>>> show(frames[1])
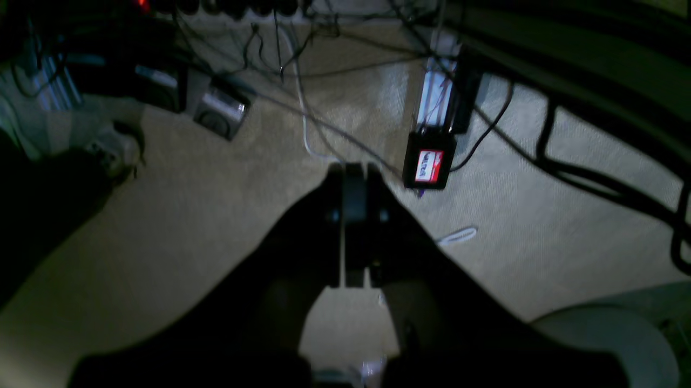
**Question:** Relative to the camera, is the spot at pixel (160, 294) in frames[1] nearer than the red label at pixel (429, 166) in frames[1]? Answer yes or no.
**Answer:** no

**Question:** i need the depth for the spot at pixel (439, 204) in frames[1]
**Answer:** 32.8 in

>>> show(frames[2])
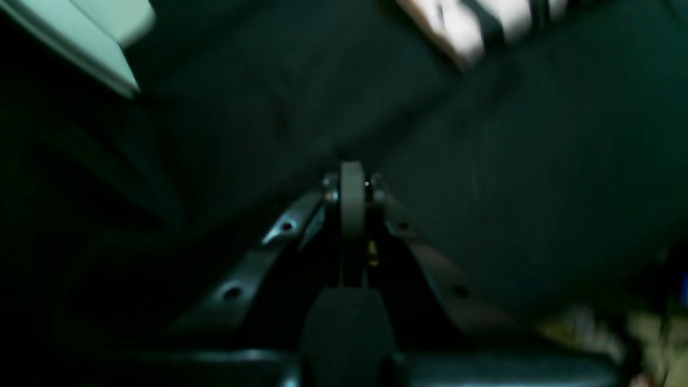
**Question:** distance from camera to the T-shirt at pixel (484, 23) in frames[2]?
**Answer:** 8.9 in

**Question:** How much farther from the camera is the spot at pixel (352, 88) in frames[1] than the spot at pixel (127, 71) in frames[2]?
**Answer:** 11.8 in

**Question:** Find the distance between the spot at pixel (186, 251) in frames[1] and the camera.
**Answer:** 36.9 in

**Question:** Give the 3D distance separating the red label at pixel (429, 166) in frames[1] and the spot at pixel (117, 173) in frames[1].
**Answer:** 31.1 in

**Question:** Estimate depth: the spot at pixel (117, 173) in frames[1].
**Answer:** 29.8 in

